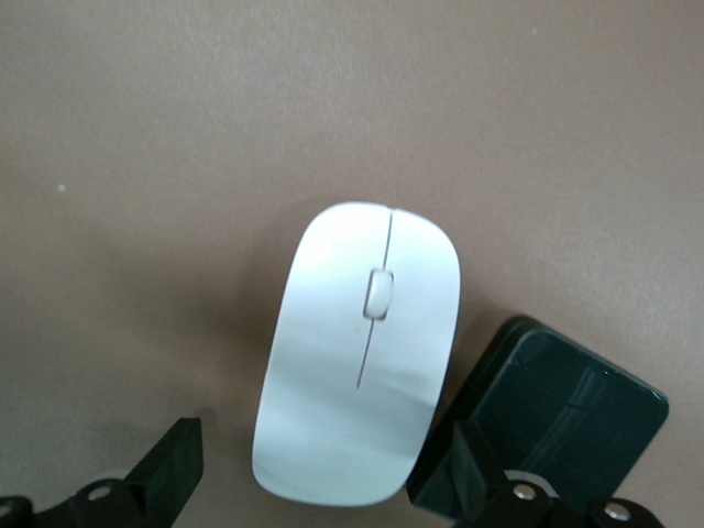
<question>Point to the white mouse, then give the depth in inches.</question>
<answer><358, 352>, 5.4 inches</answer>
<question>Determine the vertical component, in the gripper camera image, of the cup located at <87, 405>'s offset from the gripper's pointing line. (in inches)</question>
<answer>I don't see any cup in this image.</answer>
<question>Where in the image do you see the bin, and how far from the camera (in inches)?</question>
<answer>I can't see the bin here.</answer>
